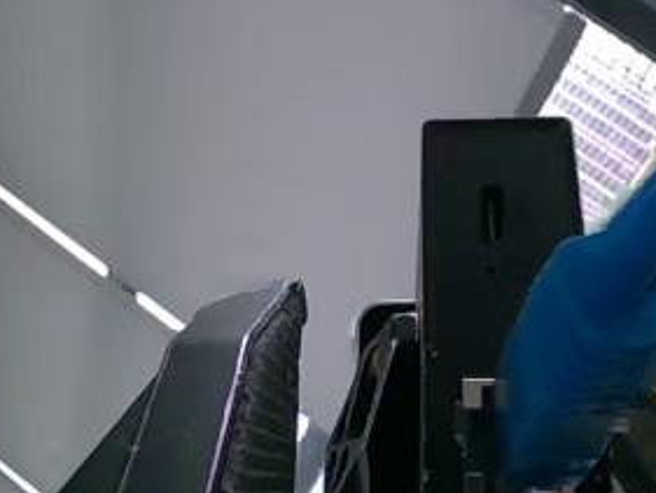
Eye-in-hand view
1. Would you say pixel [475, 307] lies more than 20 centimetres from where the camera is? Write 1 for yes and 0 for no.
0
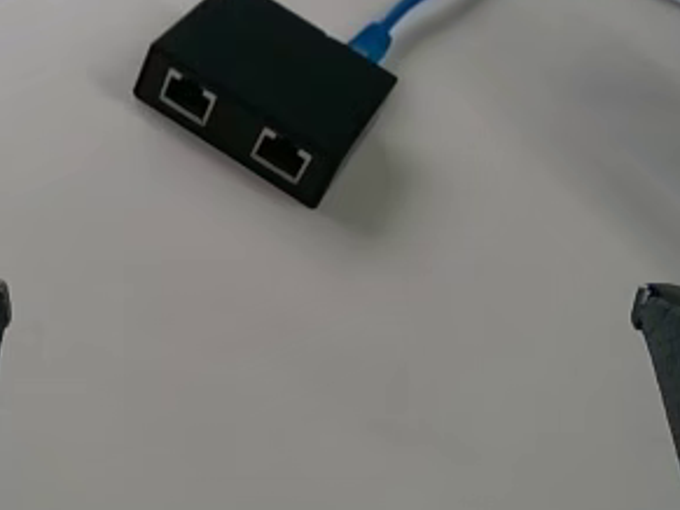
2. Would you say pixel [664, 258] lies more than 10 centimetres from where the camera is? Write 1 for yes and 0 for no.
1
